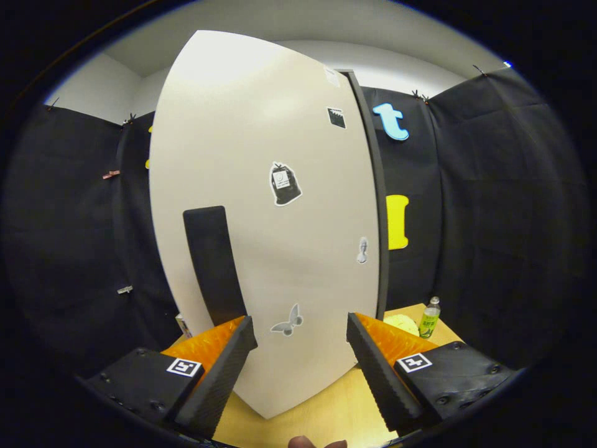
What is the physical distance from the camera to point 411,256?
0.992m

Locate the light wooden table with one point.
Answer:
[324,407]

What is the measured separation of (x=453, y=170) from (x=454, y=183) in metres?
0.085

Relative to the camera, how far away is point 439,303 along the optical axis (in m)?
0.970

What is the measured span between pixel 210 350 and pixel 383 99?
1315 mm

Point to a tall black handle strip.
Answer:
[212, 264]

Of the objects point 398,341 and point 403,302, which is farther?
point 403,302

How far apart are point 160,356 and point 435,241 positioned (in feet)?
4.144

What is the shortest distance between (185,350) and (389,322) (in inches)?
29.81

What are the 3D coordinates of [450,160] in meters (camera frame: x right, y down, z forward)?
(0.842, -0.418, 0.848)

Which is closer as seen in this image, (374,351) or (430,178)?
(374,351)

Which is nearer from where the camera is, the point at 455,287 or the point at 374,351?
the point at 374,351

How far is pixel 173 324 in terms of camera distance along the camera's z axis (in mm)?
820

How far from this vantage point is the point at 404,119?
2.930 ft

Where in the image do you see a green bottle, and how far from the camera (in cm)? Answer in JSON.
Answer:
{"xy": [429, 318], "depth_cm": 49.9}

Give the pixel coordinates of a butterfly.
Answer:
(297,320)

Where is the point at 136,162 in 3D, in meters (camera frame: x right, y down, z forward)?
(-0.854, -0.385, 0.777)

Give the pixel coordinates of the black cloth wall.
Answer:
(492, 205)

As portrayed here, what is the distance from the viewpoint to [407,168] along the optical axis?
928mm

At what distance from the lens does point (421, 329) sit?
1.677ft

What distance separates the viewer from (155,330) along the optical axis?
30.00 inches

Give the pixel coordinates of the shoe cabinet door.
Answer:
(262, 205)

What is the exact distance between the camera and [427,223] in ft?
3.188
